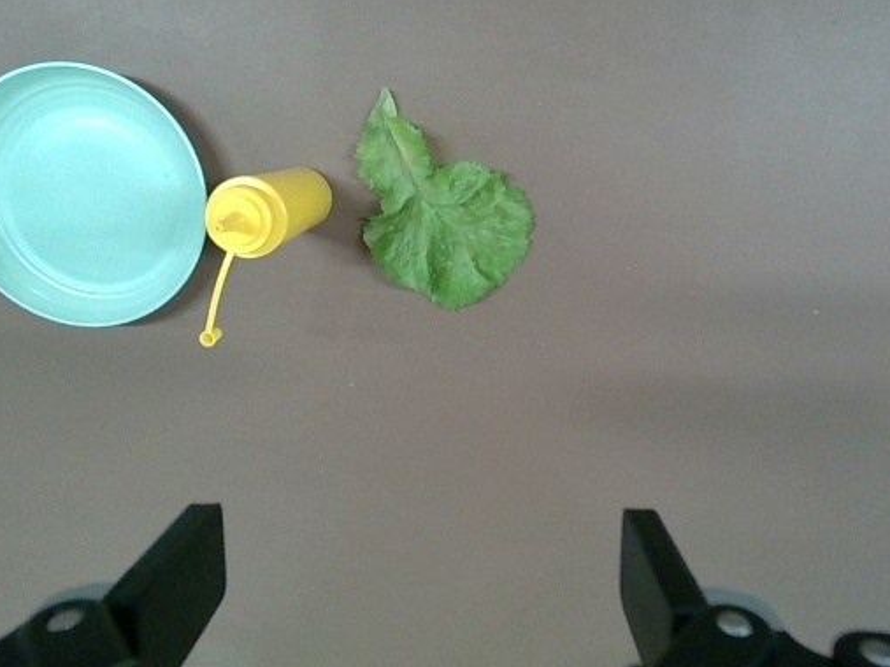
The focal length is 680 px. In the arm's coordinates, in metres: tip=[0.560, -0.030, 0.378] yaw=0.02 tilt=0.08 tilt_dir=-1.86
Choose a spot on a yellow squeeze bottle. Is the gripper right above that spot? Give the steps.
Yellow squeeze bottle: at (255, 211)
Where the gripper would land: (465, 264)
Offset right in the picture ≈ -0.114 m
Offset up in the picture ≈ 0.055 m
Picture right, in the arm's axes = (cos(yaw), sin(yaw)) = (cos(0.02), sin(0.02)) = (1.000, 0.020)
Picture up, in the arm's axes = (-sin(yaw), cos(yaw)) = (-0.020, 1.000)
Move = offset right × picture right + offset up × picture up = -0.114 × (1.000, 0.020) + 0.055 × (-0.020, 1.000) = (-0.115, 0.053) m
Target = tip + move = (0.560, -0.030) + (-0.115, 0.053) = (0.445, 0.023) m
Length of the move = √((-0.115)² + 0.053²) = 0.127 m
Lined up (within 0.02 m)? 0.127 ≥ 0.02, so no
